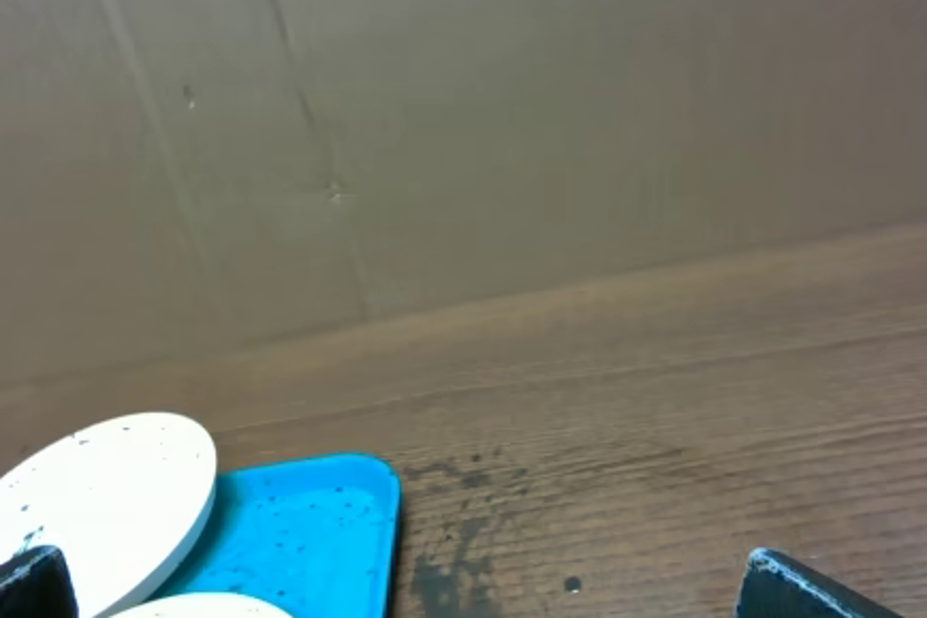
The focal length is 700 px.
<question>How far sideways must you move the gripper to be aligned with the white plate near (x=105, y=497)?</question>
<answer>left 200 mm</answer>
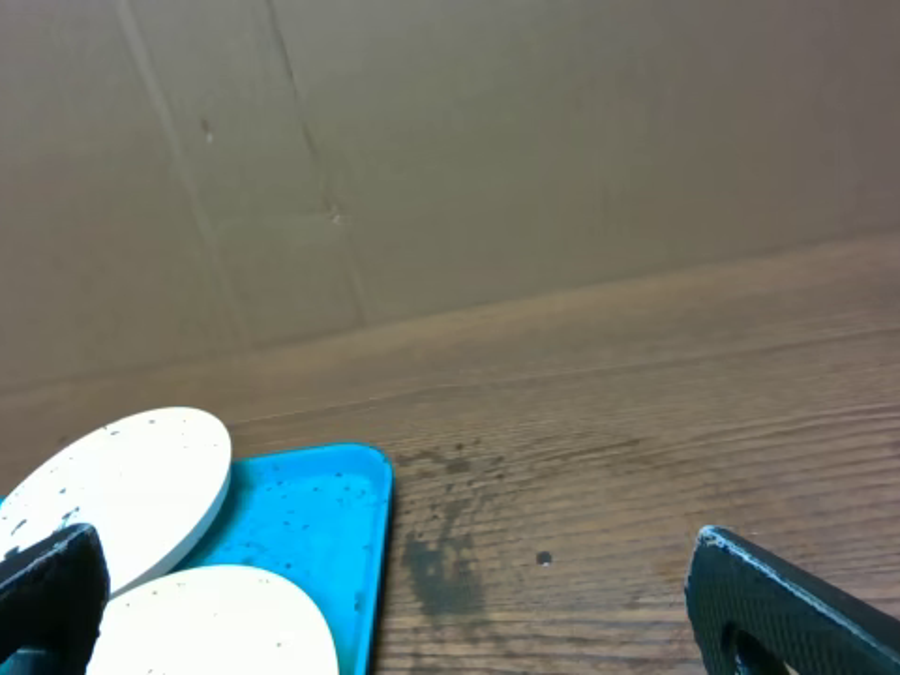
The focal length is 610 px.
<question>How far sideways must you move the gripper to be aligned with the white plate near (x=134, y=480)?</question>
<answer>left 201 mm</answer>
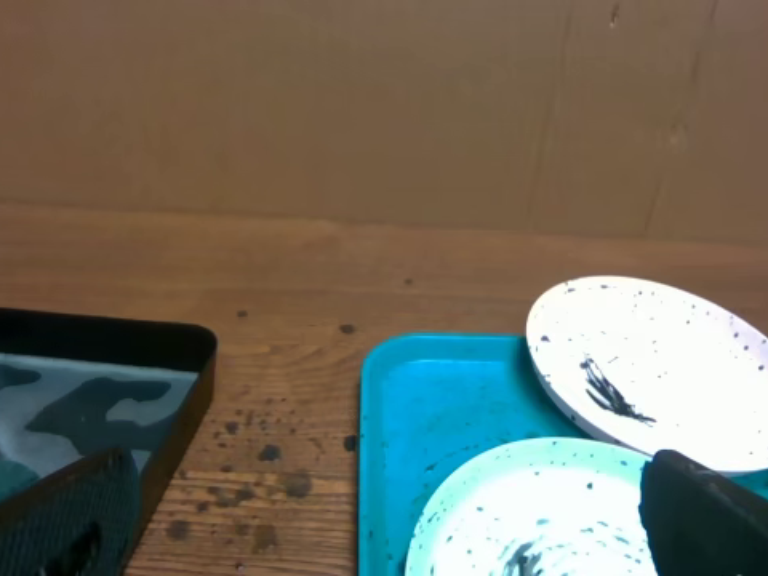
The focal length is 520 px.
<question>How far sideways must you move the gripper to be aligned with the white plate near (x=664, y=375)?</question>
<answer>right 200 mm</answer>
